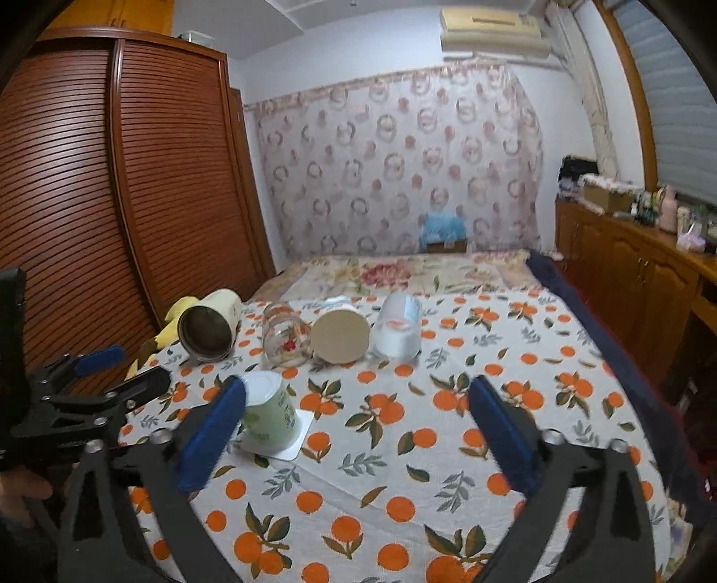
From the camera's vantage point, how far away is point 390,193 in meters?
2.060

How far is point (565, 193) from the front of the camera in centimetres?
154.8

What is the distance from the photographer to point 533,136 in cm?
150.6

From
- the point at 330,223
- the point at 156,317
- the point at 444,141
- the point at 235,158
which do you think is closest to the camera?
the point at 156,317

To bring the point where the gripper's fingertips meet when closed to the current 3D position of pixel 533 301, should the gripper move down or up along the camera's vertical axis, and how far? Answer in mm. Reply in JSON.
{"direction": "up", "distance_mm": 39}

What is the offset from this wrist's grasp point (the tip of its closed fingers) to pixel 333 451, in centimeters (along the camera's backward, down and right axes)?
(-8.6, 9.2, -2.2)

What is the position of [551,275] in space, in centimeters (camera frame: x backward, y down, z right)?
(-102.2, -12.5, 87.6)

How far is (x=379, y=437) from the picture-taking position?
22.3 centimetres

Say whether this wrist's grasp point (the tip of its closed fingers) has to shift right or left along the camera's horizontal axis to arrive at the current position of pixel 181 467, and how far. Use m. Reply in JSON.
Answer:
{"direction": "left", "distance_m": 0.051}

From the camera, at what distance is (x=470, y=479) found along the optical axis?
0.543 ft

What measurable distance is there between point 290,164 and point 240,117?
646mm

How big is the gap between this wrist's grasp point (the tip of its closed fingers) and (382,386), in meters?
0.164

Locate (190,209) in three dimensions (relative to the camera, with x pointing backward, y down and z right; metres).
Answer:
(-0.986, -0.403, -0.721)

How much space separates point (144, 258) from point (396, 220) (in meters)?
1.825

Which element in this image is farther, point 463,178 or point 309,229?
point 309,229

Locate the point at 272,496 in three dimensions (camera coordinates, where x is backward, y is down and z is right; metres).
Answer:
(-0.176, 0.156, -0.069)

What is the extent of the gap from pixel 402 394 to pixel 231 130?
1.525 meters

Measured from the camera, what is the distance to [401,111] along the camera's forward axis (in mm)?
1736

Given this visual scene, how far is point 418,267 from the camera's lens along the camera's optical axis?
4.450ft

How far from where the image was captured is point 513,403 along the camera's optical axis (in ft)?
0.725

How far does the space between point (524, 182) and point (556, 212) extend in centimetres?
39.1

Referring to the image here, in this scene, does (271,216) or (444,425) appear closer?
(444,425)

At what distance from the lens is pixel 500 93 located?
1432 millimetres

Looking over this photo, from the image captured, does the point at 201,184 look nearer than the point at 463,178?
Yes

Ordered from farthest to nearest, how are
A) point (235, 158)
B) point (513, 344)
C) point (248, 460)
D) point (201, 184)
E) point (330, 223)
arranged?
point (330, 223) → point (235, 158) → point (201, 184) → point (513, 344) → point (248, 460)

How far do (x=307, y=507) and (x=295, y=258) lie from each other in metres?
2.465

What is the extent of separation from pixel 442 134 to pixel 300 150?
1.164 m
